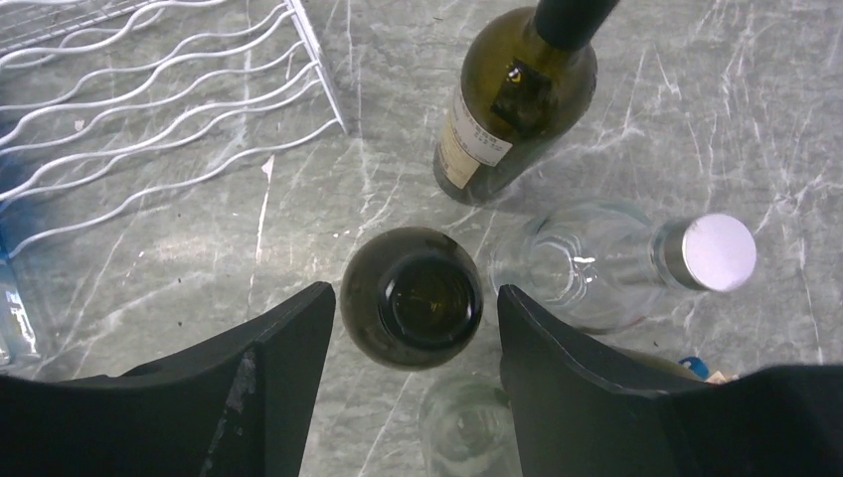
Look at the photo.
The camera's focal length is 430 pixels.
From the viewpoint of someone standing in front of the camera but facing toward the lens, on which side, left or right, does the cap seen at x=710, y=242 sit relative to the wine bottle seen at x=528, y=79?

Left.

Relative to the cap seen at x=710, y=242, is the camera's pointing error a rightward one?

No.

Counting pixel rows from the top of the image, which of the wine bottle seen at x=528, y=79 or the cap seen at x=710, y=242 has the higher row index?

The cap.

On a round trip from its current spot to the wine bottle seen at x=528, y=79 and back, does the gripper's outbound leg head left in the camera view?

No.

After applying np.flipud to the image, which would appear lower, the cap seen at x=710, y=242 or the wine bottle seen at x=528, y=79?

The wine bottle.

